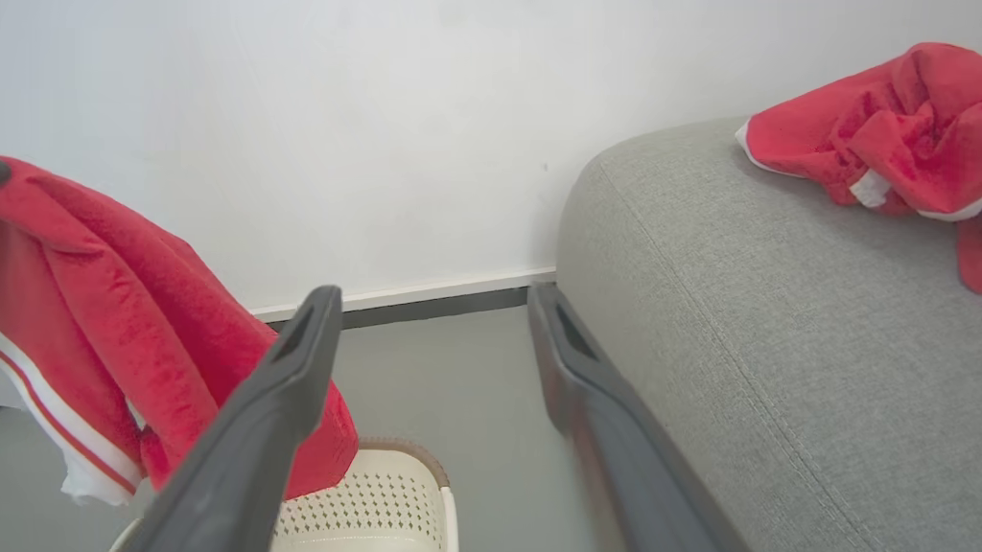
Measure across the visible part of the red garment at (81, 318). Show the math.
Actual size ≈ 10.9 cm
Edge pixels: (19, 398), (154, 225)
Size in the image = √((154 − 19)² + (398 − 225)²) = 219 px
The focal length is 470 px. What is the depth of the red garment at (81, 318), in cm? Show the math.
Depth = focal length × actual size ÷ size in the image = 470 × 10.9 ÷ 219 = 23.4 cm
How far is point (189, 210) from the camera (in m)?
0.69
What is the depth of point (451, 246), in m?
0.75
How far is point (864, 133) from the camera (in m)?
0.29
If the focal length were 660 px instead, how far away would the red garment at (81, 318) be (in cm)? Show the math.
Depth = focal length × actual size ÷ size in the image = 660 × 10.9 ÷ 219 = 32.8 cm
